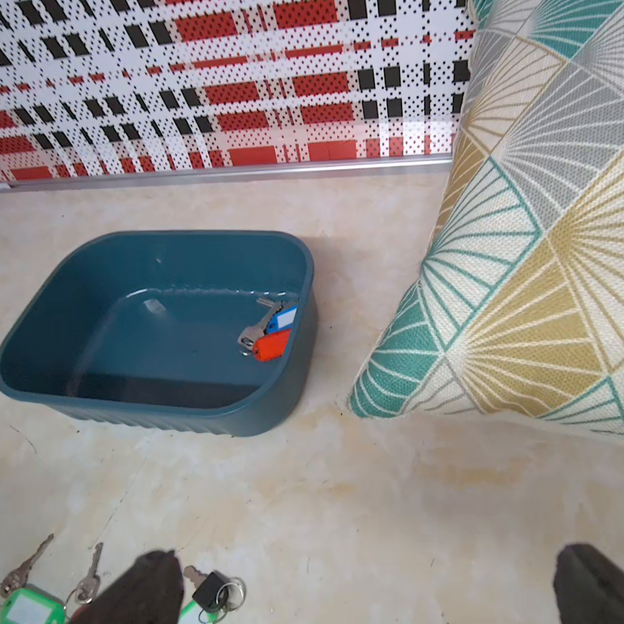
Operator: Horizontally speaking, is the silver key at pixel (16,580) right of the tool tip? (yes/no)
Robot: No.
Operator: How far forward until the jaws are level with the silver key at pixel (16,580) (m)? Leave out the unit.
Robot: 0.126
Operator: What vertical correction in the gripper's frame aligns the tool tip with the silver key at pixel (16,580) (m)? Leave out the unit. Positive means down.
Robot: 0.180
